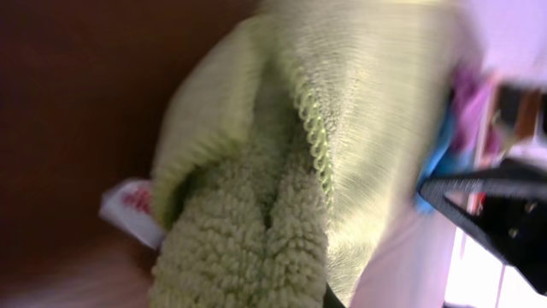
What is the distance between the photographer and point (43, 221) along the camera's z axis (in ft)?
0.245

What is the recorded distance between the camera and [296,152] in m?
0.080

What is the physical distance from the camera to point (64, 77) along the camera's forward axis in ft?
0.242

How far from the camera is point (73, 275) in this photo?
82mm

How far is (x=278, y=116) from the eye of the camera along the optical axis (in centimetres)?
8.1

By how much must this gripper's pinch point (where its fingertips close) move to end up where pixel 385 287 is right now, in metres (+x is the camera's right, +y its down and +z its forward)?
(0.137, 0.129, 0.244)

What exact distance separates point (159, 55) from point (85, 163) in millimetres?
41

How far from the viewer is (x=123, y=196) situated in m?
0.088

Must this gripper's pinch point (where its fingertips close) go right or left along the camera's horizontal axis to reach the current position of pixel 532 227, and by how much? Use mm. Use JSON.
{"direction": "right", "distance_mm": 173}

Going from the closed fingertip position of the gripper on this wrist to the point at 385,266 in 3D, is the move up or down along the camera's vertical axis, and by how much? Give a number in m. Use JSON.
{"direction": "down", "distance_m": 0.097}

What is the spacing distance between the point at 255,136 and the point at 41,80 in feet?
0.185

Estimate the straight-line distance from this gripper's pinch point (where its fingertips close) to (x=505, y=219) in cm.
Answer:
18.9

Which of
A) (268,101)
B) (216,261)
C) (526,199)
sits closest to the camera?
(216,261)

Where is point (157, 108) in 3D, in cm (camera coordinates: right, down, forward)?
(-4.0, -1.6, 9.4)

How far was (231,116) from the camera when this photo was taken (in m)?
0.073

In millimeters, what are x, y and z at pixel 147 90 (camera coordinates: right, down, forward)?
(-42, -21, 91)

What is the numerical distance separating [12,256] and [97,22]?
0.217 feet

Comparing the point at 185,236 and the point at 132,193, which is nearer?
the point at 185,236

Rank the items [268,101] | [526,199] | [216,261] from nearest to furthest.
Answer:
[216,261] < [268,101] < [526,199]

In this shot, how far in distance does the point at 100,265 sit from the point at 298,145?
7.3 cm

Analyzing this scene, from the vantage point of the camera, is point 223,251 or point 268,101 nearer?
point 223,251

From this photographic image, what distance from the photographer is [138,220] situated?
0.090 meters

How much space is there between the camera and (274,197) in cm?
7.4

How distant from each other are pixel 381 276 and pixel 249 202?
1.005 ft

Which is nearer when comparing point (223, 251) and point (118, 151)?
point (223, 251)

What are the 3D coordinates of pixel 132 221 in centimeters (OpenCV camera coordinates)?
(-4.7, 2.2, 9.0)

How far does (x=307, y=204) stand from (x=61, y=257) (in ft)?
0.237
